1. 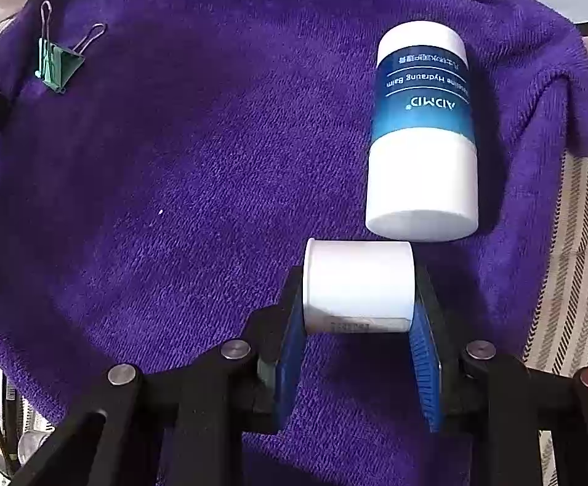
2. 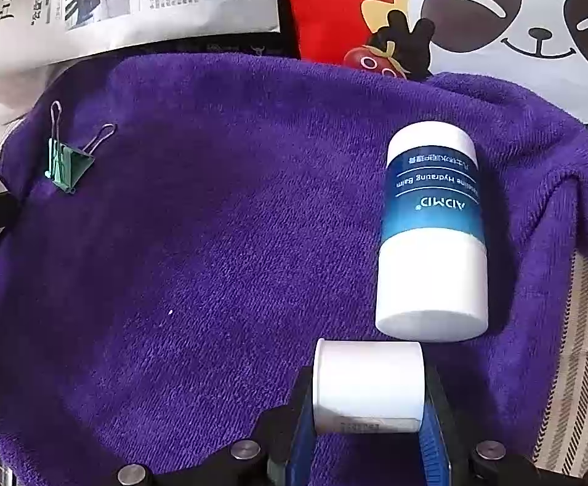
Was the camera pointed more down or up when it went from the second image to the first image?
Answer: down
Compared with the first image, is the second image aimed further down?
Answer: no
